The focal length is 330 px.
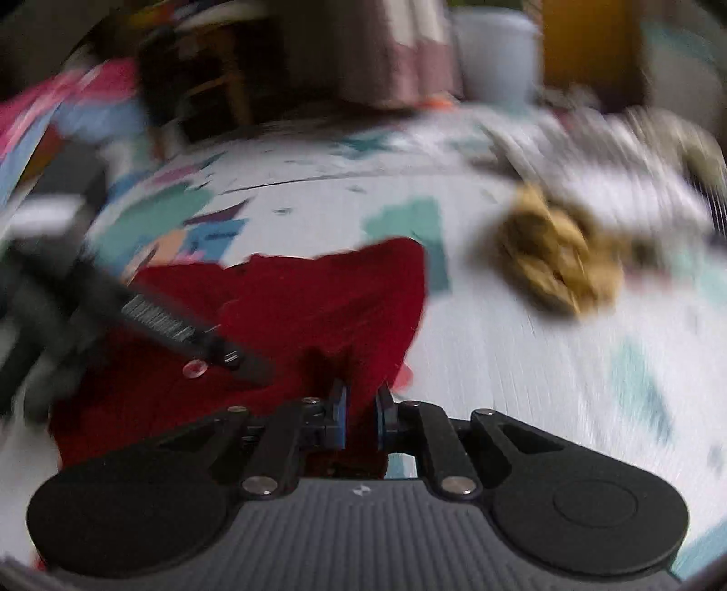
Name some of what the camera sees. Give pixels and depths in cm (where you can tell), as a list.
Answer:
- white bin [491, 59]: 84.5 cm
- chair [238, 97]: 85.6 cm
- red garment [318, 296]

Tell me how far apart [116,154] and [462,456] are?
3.973 feet

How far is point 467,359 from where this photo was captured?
23.4 centimetres

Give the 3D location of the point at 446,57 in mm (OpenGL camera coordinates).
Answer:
(236, 653, -686)

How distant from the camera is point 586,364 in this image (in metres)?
0.210

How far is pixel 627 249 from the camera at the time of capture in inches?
10.90

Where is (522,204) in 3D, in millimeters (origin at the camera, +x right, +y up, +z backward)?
(150, 94, -272)

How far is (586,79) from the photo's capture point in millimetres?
1004

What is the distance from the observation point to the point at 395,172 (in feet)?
1.694

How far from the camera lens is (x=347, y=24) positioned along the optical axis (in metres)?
0.650

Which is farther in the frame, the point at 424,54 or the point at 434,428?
the point at 424,54

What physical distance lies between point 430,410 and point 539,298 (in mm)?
227

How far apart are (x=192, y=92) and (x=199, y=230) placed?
2.490ft

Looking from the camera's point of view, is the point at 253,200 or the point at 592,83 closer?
the point at 253,200

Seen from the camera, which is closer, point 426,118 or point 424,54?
point 424,54

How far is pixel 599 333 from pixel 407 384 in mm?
169

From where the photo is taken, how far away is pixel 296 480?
5.9 cm

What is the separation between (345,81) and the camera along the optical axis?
78.4 centimetres
